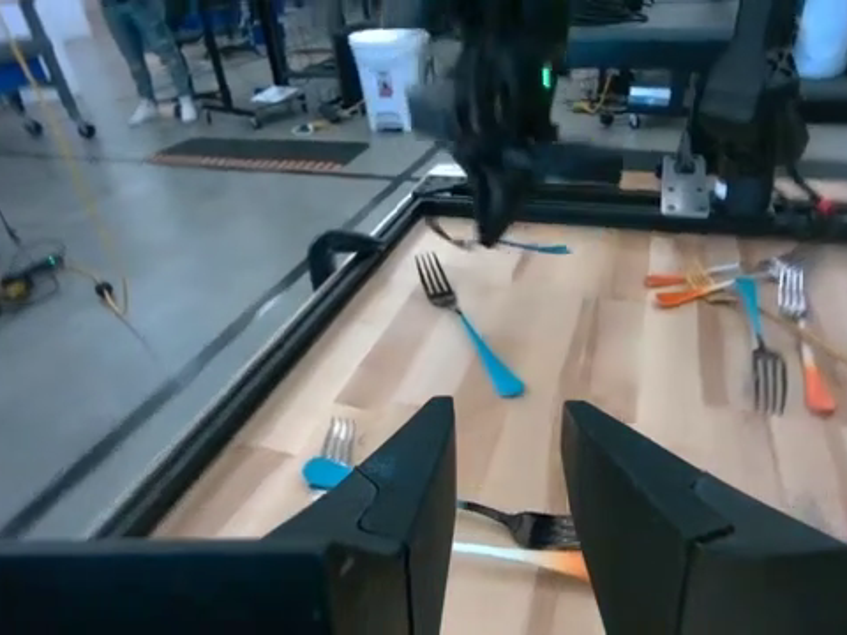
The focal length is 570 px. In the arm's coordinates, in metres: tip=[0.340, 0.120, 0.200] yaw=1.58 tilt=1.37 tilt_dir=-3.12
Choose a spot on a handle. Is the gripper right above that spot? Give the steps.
Handle: at (507, 381)
Where the gripper would land: below the picture
Error right in the picture ≈ 0.009 m
Error up in the picture ≈ 0.265 m
Picture right, in the arm's axes = (cos(yaw), sin(yaw)) = (cos(1.58), sin(1.58)) = (-0.009, 1.000)
Picture up, in the arm's axes = (-sin(yaw), cos(yaw)) = (-1.000, -0.009)
Move = error right × picture right + error up × picture up = 0.009 × (-0.009, 1.000) + 0.265 × (-1.000, -0.009) = (-0.265, 0.007) m
New position = tip + move = (0.340, 0.120) + (-0.265, 0.007) = (0.075, 0.127) m
Length of the move = √((-0.265)² + 0.007²) = 0.265 m
Lined up (within 0.02 m)? 0.265 ≥ 0.02, so no
